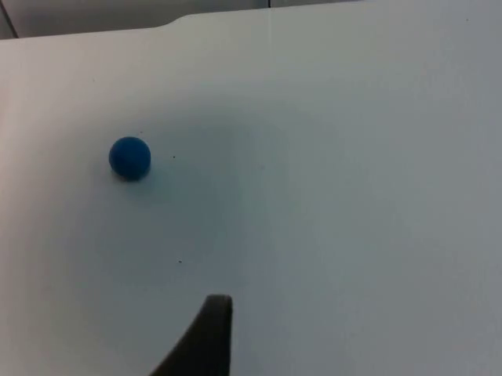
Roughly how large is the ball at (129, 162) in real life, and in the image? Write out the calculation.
Real size ~ 5.0 cm
Opposite edges: (129, 136), (129, 182)
Size in pixels = 182 - 136 = 46 px
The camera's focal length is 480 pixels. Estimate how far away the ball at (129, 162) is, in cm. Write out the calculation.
Distance from the camera = focal length * real size / size in pixels = 480 * 5.0 / 46 = 52.2 cm
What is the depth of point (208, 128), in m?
0.563
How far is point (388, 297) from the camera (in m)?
0.416
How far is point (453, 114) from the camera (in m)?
0.564
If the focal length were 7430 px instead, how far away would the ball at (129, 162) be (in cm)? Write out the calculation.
Distance from the camera = focal length * real size / size in pixels = 7430 * 5.0 / 46 = 807.6 cm
